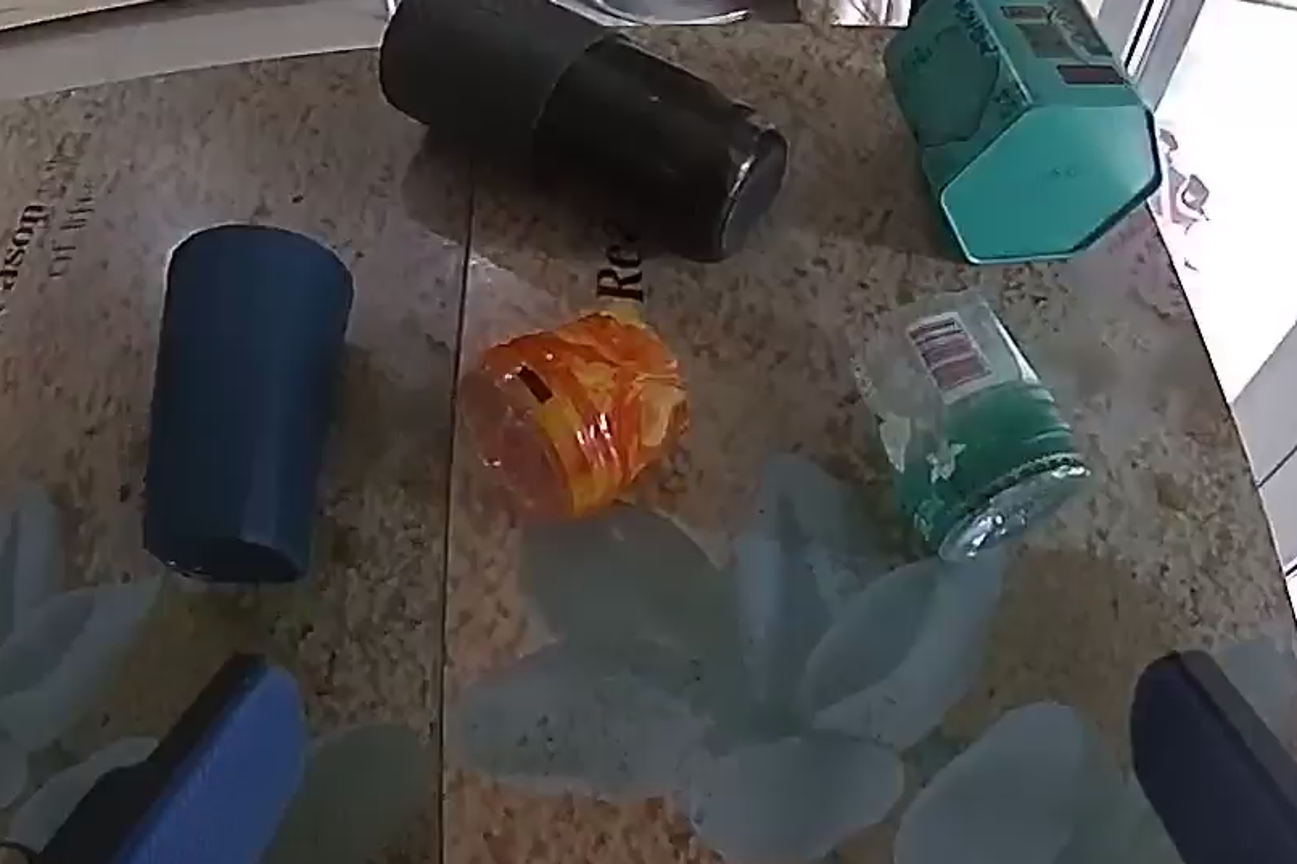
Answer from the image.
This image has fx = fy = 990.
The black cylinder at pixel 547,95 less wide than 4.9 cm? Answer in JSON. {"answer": false}
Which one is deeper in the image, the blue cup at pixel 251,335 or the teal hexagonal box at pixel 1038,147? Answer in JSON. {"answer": "teal hexagonal box"}
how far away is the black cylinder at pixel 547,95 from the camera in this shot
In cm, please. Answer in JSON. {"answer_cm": 38.4}
